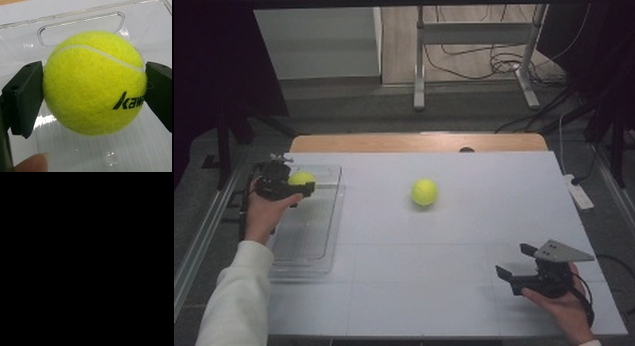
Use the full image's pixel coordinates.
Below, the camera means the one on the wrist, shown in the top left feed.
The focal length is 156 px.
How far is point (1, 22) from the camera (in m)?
0.228
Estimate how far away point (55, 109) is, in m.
0.079
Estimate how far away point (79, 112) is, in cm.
7.0
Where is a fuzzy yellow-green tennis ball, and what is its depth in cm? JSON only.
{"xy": [94, 84], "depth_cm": 6.6}
